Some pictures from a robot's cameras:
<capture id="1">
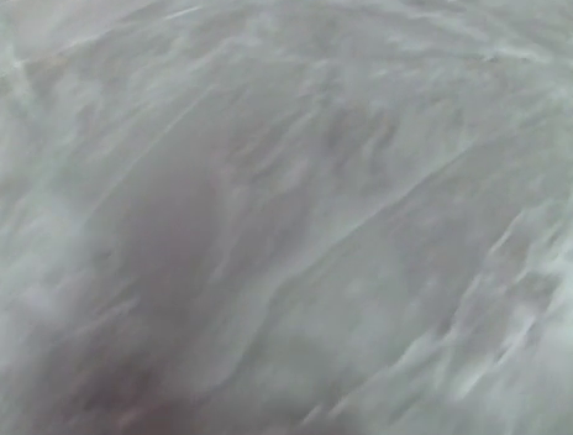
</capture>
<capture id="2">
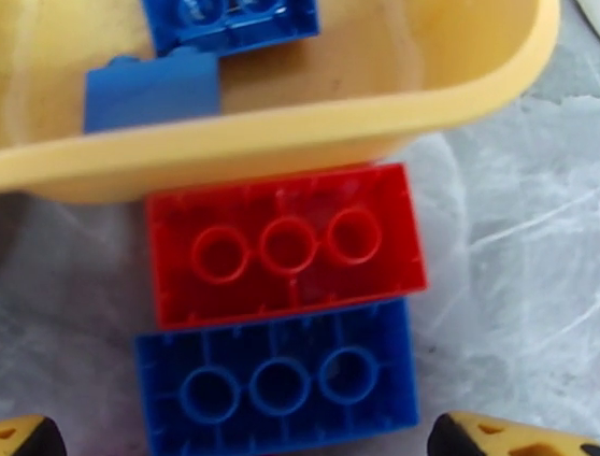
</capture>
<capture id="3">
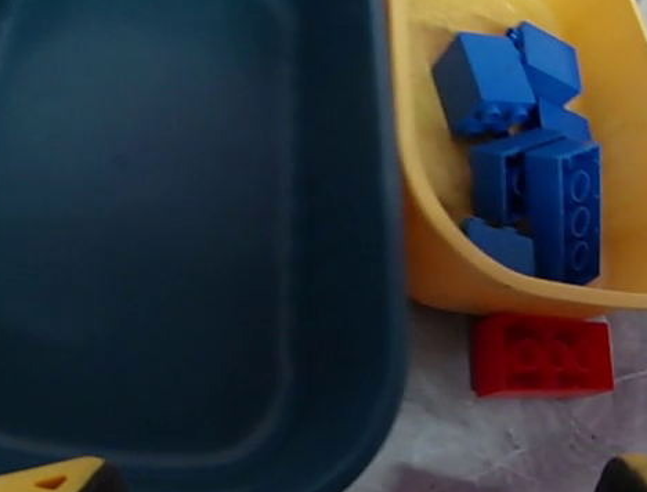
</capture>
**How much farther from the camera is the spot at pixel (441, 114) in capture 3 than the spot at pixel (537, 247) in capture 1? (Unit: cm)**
13.9 cm

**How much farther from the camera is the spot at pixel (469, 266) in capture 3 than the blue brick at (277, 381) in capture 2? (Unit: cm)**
7.2 cm

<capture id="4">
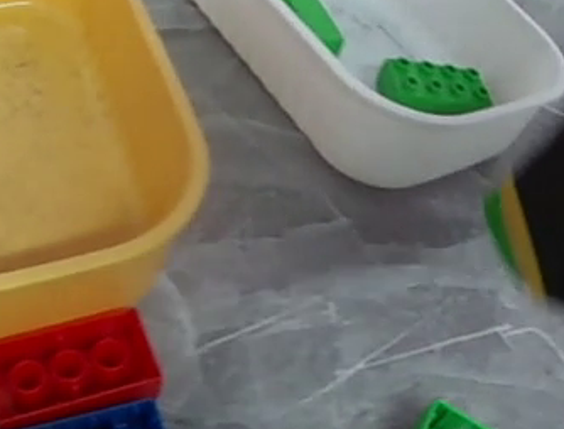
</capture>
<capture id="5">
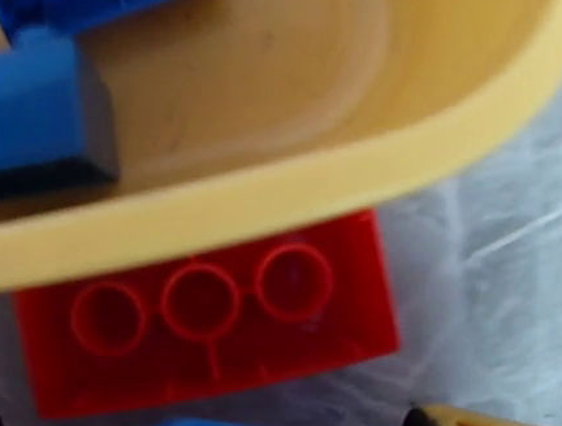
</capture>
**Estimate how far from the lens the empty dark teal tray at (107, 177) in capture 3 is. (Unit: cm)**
20.4 cm

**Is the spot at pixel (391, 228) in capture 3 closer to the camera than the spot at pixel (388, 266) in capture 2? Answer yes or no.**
No

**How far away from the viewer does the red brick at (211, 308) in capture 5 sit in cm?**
9.2 cm

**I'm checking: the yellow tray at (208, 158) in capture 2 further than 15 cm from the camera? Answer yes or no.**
No

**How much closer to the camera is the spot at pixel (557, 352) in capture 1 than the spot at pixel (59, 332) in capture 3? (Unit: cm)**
6.7 cm

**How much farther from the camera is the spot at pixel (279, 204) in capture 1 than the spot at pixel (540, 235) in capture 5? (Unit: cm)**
2.6 cm

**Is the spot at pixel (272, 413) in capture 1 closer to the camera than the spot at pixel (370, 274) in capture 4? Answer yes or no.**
Yes

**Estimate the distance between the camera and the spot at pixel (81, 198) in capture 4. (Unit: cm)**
31.4 cm

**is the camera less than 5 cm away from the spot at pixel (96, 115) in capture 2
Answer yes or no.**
No

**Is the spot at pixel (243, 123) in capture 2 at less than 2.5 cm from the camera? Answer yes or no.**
No

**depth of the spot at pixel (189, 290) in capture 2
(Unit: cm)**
10.2 cm

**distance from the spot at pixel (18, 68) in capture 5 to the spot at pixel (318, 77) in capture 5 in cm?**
6.1 cm

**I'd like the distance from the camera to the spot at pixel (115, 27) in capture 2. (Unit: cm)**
12.9 cm

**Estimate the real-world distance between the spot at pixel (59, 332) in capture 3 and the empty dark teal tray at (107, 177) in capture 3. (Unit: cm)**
6.0 cm

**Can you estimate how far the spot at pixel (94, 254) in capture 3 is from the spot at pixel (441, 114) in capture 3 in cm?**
17.1 cm

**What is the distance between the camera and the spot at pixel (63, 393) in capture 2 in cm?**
11.2 cm

